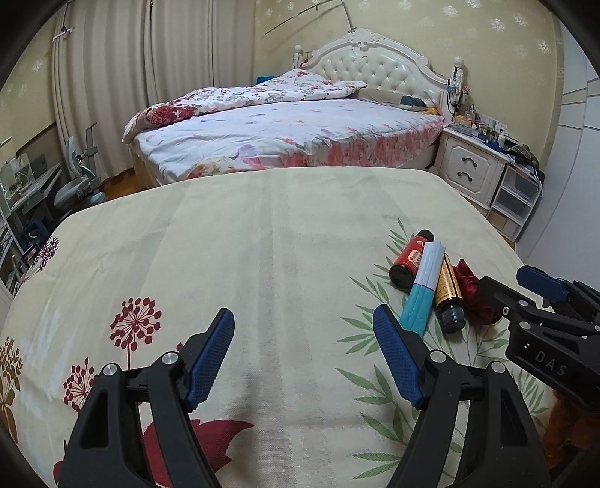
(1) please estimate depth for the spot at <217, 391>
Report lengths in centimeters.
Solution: Around 11.7 cm.
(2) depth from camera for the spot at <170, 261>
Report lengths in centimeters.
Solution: The spot at <170, 261> sits about 19.8 cm away.
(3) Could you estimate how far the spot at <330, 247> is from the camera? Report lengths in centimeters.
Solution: Roughly 21.4 cm.
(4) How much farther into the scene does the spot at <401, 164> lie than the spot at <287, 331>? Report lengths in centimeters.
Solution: Around 76.6 cm, I think.
